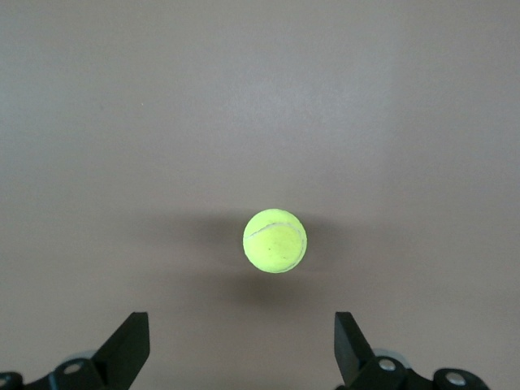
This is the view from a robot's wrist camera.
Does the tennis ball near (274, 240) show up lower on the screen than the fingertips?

No.

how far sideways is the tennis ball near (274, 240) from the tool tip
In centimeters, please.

Estimate: 2.1 centimeters to the right.

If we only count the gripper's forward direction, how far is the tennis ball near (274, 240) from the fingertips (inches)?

5.5 inches more.

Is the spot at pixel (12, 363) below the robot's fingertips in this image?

Yes.

